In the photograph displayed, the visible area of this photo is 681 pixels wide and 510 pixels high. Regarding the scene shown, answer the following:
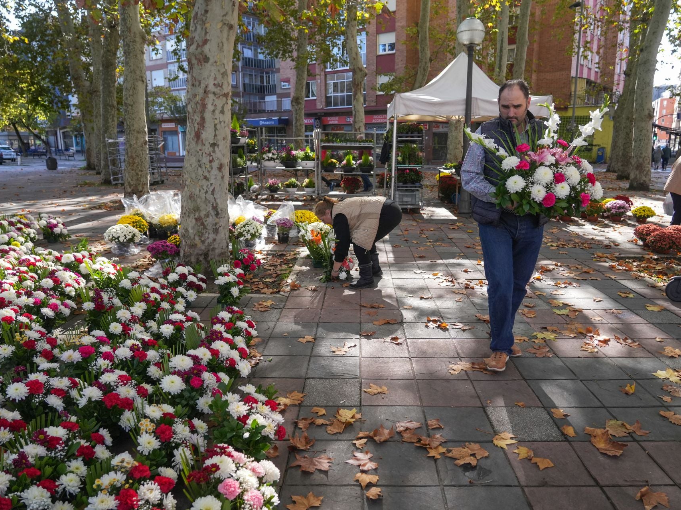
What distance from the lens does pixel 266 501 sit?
2.32 metres

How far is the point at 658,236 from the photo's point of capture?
7.79 m

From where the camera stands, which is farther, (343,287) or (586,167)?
(343,287)

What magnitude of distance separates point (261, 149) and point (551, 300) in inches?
429

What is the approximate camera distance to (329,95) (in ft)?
142

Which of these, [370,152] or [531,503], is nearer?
[531,503]

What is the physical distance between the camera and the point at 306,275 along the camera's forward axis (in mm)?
6758

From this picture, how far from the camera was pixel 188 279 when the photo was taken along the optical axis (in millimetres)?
5466

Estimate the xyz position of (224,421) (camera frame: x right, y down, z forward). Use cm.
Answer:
(-63, 90, 279)

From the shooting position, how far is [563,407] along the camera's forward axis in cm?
339

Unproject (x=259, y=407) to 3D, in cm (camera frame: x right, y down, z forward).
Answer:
(-46, 87, 293)

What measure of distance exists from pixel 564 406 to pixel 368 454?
1.43 m

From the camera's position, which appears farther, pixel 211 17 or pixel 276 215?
pixel 276 215

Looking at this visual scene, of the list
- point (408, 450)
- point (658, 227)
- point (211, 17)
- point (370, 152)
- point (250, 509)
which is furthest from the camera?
point (370, 152)

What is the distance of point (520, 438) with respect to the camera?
3.04 metres

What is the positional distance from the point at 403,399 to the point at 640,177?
16946mm

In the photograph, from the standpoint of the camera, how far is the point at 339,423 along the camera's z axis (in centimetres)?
319

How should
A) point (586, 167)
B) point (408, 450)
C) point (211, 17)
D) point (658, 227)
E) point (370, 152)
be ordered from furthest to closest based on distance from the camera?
point (370, 152)
point (658, 227)
point (211, 17)
point (586, 167)
point (408, 450)

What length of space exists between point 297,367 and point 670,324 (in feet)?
12.0

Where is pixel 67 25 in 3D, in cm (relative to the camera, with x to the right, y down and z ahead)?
(-1124, -948, 2150)

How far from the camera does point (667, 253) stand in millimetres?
7811

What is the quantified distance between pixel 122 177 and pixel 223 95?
1774 cm

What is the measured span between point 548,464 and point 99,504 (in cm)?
222
